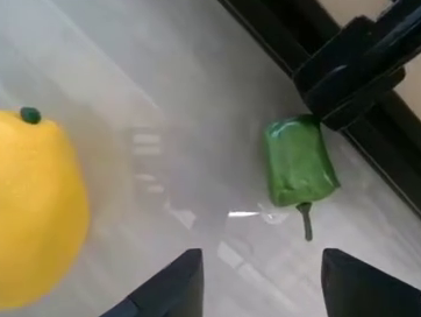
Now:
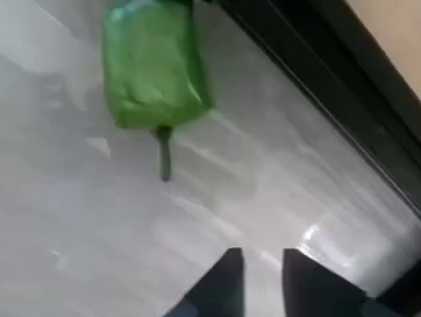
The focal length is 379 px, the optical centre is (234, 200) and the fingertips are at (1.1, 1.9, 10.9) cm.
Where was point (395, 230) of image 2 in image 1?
out of view
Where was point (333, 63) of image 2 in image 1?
[416, 170]
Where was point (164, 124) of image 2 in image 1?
[306, 201]
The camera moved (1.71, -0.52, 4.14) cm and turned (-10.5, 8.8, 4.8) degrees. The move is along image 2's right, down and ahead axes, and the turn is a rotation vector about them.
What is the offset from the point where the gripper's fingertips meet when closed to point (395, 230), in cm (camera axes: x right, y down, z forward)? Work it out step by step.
In image 1: out of view, so can't triangulate
Depth by eye ≈ 14.8 cm
Right of the camera = (x - centre x) × depth / focal length = (395 - 234) × 14.8 / 379 = 6.3 cm
Down from the camera = (y - centre y) × depth / focal length = (230 - 200) × 14.8 / 379 = 1.2 cm
Offset = (right, down, depth) - fingertips = (6.3, 1.2, 14.8) - (1.1, 1.9, 10.9) = (5.2, -0.7, 3.9) cm
Is that point where the fingertips would close? no
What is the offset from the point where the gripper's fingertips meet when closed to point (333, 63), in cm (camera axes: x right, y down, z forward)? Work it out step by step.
In image 1: (416, 170)
Lens distortion: small
Corrected for the turn = (416, 170) rotated by (10.5, -8.8, -4.8) degrees = (348, 90)
Disparity in y = 90 - 63 = 27 px
Pixels from centre = 90 - 200 = -110 px
Depth = (focal length × move down - pixels from centre × move ahead) / disparity = (379 × (-0.52) - (-110) × 4.14) / 27 = (-197.08 - (-455.4)) / 27 = 258.32 / 27 = 9.6 cm
Right of the camera = (x - centre x) × depth / focal length = (333 - 234) × 9.6 / 379 = 2.5 cm
Down from the camera = (y - centre y) × depth / focal length = (63 - 200) × 9.6 / 379 = -3.5 cm
Offset = (right, down, depth) - fingertips = (2.5, -3.5, 9.6) - (1.1, 1.9, 10.9) = (1.4, -5.4, -1.3) cm
Is that point where the fingertips would close? no
